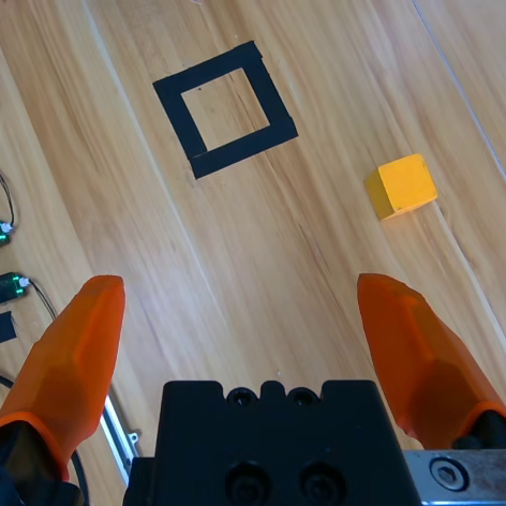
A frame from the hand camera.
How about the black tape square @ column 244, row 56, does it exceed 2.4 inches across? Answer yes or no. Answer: yes
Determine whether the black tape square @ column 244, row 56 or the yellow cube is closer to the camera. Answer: yellow cube
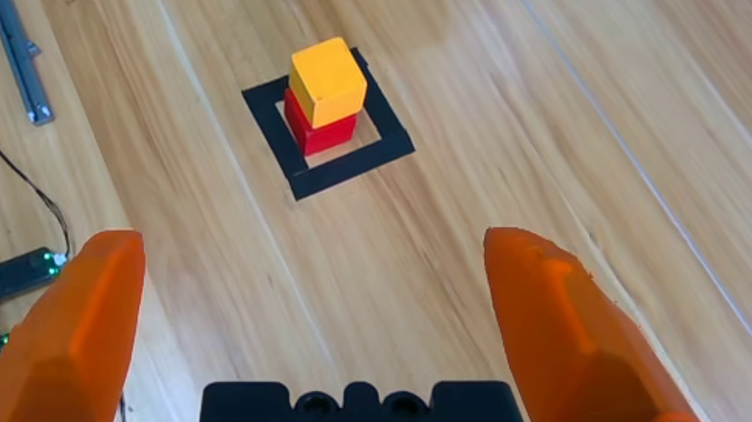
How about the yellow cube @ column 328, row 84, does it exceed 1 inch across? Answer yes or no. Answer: yes
